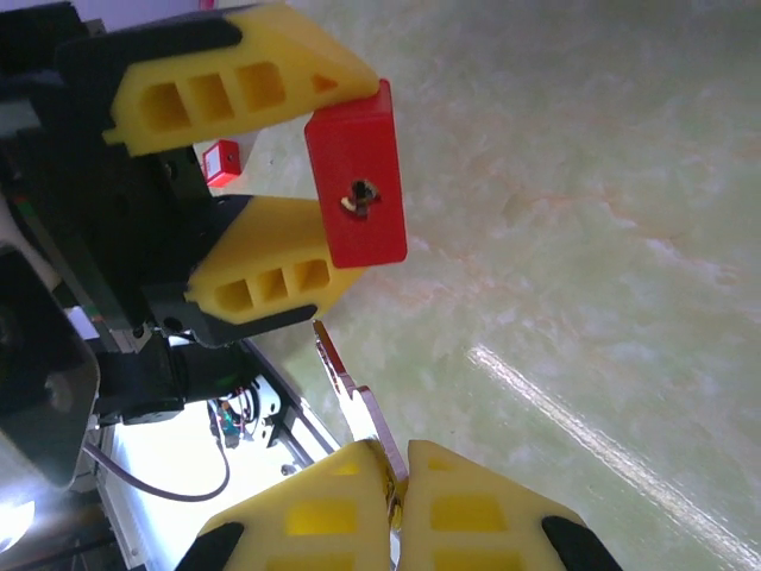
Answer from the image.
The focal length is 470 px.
[INFO] vertical aim offset for the padlock at (x=357, y=190), gripper frame: 4.6cm up
[INFO] hand move to the metal key at (x=344, y=381): 1.0cm to the left, 1.3cm up, 1.2cm forward
[INFO] gripper advance needed to reach the padlock at (x=357, y=190): 4.3cm
[INFO] the padlock at (x=357, y=190) lateral displacement relative to the gripper: 0.8cm to the left
